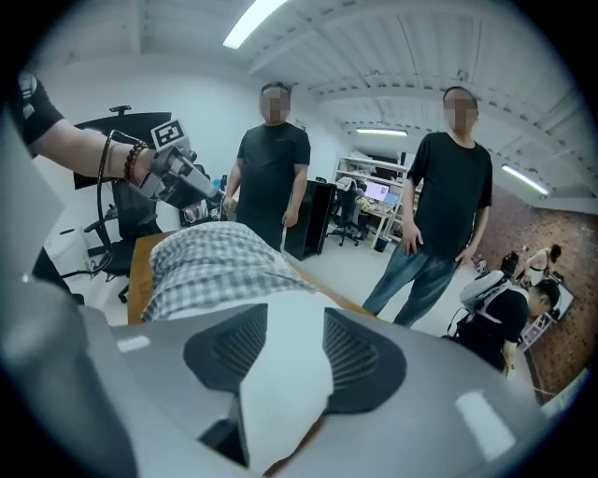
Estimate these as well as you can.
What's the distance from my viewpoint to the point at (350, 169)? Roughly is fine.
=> 3.8m.
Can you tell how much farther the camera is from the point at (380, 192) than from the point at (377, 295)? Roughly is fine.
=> 1.9m.
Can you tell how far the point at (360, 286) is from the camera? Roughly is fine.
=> 1.6m.
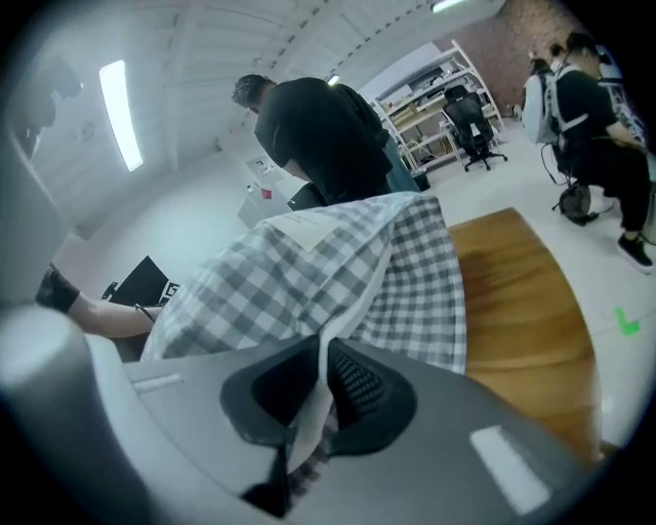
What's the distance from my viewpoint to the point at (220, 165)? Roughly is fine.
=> 2.1m.
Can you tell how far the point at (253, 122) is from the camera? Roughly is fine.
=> 2.3m.
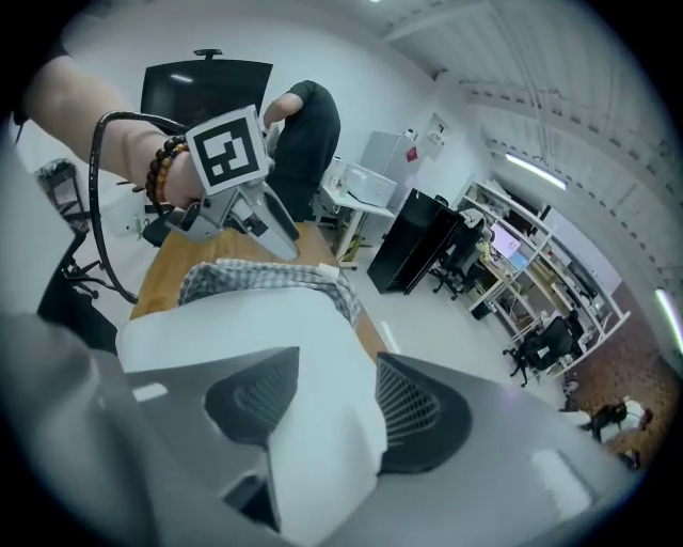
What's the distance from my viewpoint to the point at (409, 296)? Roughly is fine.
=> 1.8m.
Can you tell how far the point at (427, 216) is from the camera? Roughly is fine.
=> 1.2m.
